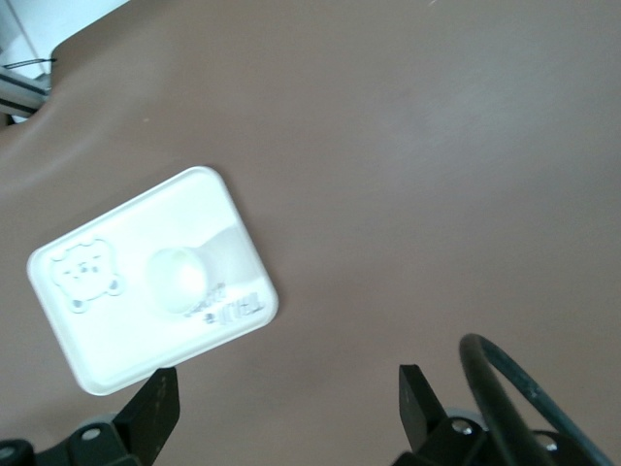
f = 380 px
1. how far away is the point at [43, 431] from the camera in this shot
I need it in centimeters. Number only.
54.3
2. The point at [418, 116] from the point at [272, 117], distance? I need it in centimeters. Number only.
17.7
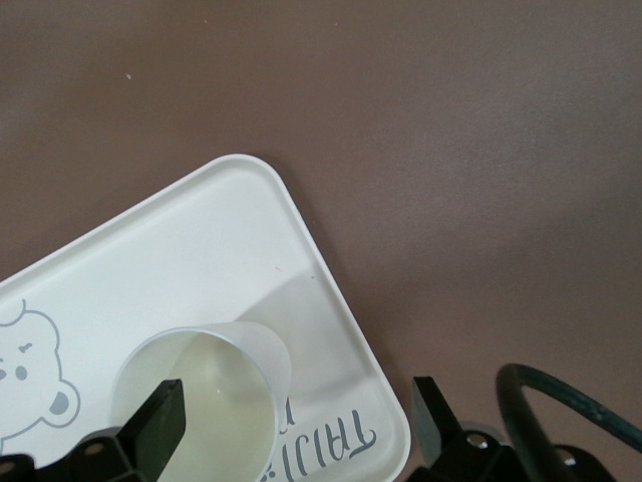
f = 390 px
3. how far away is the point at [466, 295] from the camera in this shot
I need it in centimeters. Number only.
23.8
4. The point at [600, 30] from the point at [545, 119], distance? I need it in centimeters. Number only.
6.3
